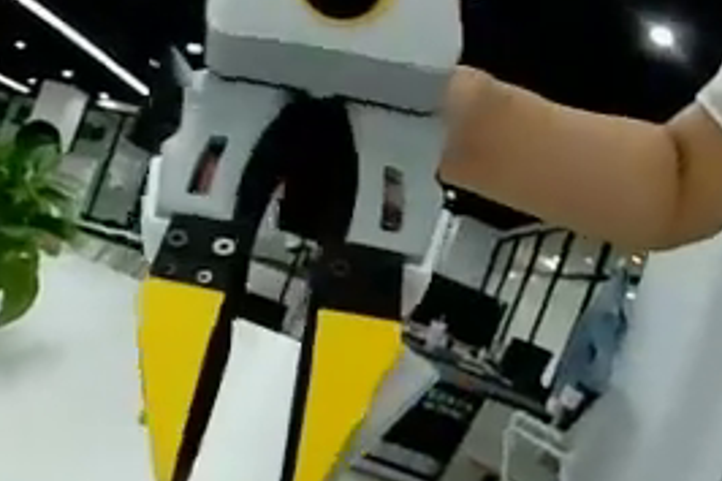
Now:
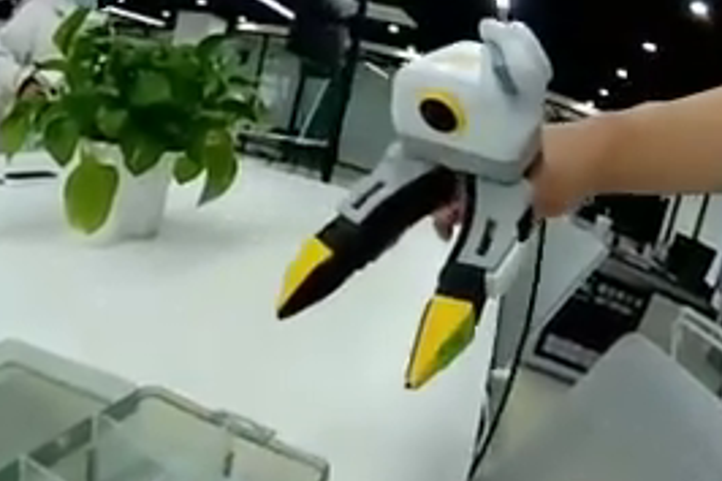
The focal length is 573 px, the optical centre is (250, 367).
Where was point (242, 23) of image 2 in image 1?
[103, 99]
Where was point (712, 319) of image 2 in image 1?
[546, 422]
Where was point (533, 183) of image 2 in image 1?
moved
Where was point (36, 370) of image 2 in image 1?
out of view
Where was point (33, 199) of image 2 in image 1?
out of view
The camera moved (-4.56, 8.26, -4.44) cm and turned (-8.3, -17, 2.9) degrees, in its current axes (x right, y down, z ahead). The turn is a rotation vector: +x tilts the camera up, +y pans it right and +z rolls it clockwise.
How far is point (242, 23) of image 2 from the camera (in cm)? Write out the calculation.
Same point in image 1: (103, 99)
Lens distortion: too large to triangulate
Depth ≈ 506.7 cm
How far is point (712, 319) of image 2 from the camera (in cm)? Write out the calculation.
Same point in image 1: (546, 422)
Lens distortion: too large to triangulate
Depth ≈ 208.9 cm
